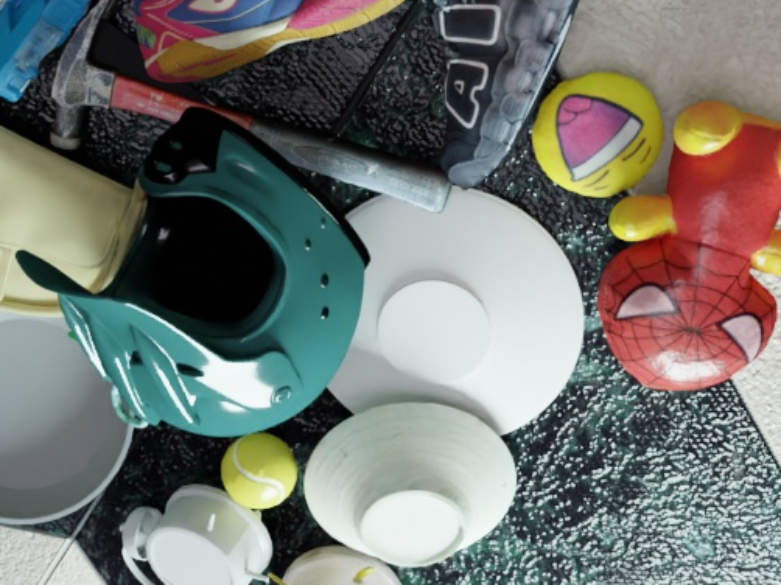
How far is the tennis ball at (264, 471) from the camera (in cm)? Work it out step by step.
Edges: (261, 431), (261, 510)
Real span ≈ 6.8 cm
Span in pixels = 510 - 431 = 79 px
Focal length ≈ 1430 px
Distance = focal length * real span / span in pixels = 1430 * 6.8 / 79 = 123.1 cm
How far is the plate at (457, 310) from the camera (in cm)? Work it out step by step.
Edges: (358, 320), (586, 320)
Real span ≈ 18.4 cm
Span in pixels = 586 - 358 = 228 px
Distance = focal length * real span / span in pixels = 1430 * 18.4 / 228 = 115.4 cm
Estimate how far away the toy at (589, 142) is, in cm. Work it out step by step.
Edges: (531, 134), (664, 134)
Real span ≈ 9.8 cm
Span in pixels = 664 - 531 = 133 px
Distance = focal length * real span / span in pixels = 1430 * 9.8 / 133 = 105.4 cm
